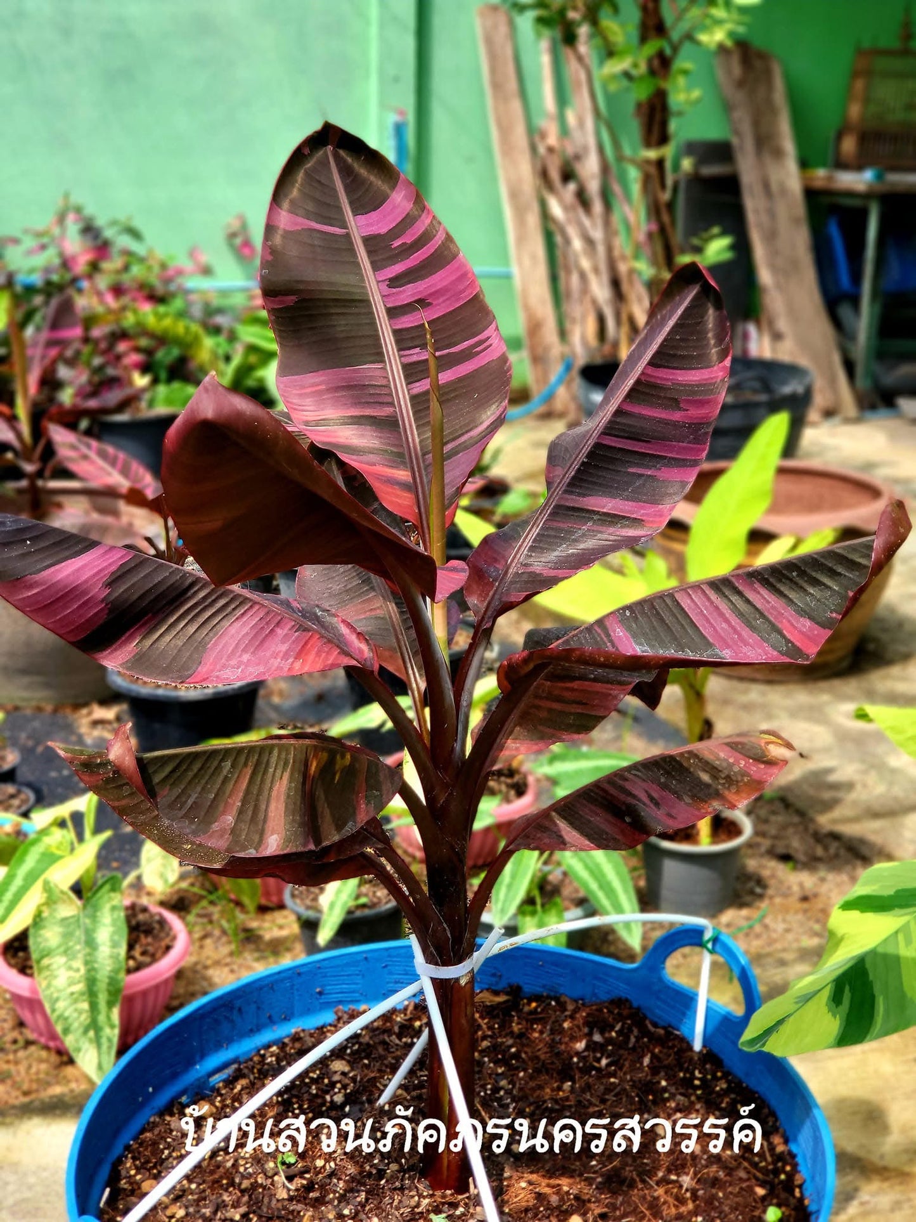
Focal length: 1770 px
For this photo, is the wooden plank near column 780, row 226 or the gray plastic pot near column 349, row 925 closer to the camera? The gray plastic pot
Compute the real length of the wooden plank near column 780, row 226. 107 cm
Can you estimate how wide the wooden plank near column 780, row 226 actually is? 16 cm
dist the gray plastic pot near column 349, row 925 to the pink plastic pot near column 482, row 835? 28 cm
